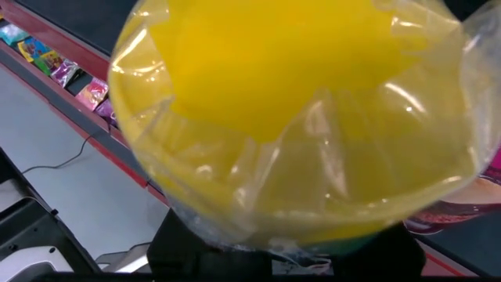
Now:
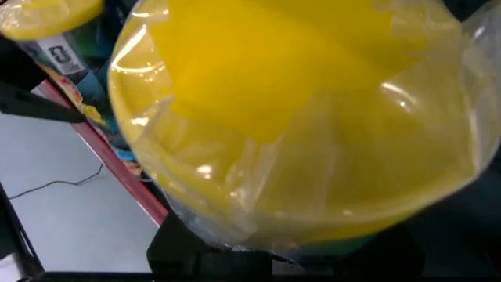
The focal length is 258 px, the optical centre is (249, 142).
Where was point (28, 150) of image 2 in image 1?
out of view
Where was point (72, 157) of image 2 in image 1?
[49, 142]
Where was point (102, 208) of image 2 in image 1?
[88, 187]
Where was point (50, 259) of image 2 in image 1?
hidden
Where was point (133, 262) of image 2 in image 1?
[126, 234]
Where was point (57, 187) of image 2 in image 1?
[37, 172]
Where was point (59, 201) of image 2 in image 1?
[40, 186]
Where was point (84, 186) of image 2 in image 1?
[65, 168]
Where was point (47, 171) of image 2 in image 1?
[23, 158]
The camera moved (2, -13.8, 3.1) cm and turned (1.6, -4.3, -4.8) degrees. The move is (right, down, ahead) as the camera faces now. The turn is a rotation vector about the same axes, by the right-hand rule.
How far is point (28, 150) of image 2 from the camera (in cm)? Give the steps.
In image 1: out of view, so can't triangulate
Depth by eye ≈ 154.7 cm
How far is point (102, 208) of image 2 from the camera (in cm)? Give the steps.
In image 1: (88, 187)
Lens distortion: small
With the camera's turn undone = (88, 187) rotated by (-1.6, 4.3, 4.8) degrees = (110, 180)
Disparity in y = 180 - 208 = -28 px
Pixels from centre = 180 - 142 = 38 px
Depth = (focal length × move down - pixels from centre × move ahead) / disparity = (258 × (-13.8) - 38 × 3.1) / (-28) = (-3560.4 - 117.8) / (-28) = -3678.2 / (-28) = 131.4 cm
